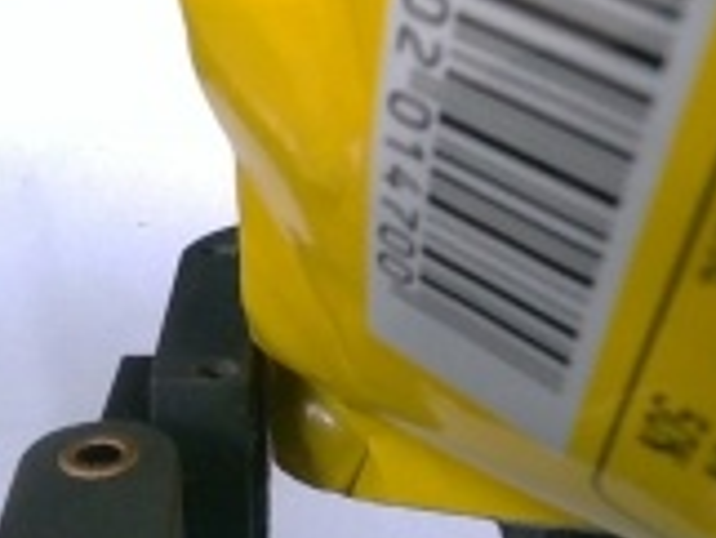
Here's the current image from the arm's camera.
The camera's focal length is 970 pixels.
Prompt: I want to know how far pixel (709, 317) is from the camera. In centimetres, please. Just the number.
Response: 5.0

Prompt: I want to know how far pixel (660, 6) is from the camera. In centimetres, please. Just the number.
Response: 4.4

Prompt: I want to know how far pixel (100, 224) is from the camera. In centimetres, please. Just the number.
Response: 27.3

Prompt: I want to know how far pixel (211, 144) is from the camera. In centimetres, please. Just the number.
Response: 28.9

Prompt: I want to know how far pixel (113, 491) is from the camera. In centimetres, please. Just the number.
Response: 7.0

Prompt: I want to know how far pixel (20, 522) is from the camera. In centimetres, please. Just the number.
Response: 6.6

